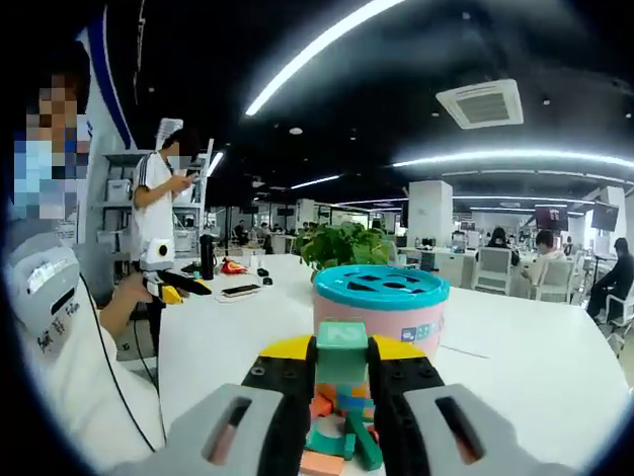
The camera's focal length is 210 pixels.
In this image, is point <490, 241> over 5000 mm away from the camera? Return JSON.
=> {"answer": false}
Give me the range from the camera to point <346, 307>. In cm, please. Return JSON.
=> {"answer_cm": 22.3}
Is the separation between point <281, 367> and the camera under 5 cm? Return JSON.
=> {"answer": false}
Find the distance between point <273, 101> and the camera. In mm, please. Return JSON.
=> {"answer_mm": 2530}
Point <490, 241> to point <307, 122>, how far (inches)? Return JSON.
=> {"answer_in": 127.1}
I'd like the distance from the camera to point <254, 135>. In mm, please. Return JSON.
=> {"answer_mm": 3580}
